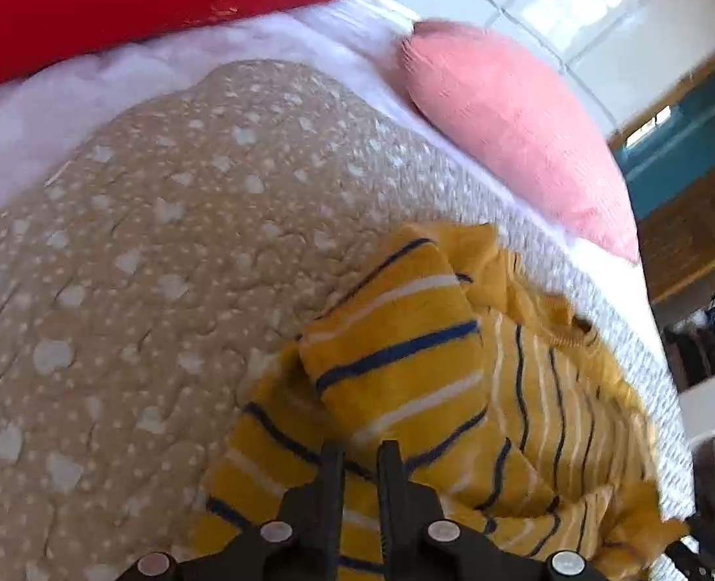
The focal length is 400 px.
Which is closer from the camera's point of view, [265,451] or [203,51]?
[265,451]

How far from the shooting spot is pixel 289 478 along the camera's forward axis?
0.156m

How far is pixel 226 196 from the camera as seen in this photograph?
9.13 inches

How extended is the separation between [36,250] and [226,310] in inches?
4.11

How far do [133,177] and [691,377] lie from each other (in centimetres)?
258.0

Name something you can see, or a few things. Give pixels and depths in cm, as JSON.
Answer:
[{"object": "sweater", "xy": [399, 366], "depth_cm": 16.4}]

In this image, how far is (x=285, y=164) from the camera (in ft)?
0.924

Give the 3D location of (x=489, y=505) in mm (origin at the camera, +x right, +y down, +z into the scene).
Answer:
(69, 110, 179)

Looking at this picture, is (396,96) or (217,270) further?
(396,96)

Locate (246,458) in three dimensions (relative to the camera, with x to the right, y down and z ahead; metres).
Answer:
(-0.047, 0.069, 0.152)

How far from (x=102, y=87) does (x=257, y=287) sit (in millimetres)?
208

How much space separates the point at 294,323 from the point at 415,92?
38.6 cm

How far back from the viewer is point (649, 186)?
2.706 metres

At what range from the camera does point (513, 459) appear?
0.629 ft

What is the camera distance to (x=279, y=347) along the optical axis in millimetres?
196

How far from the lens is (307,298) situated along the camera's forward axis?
0.735 feet

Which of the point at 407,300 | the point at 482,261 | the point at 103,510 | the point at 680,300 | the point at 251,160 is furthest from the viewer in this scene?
the point at 680,300

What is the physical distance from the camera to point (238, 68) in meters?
0.329
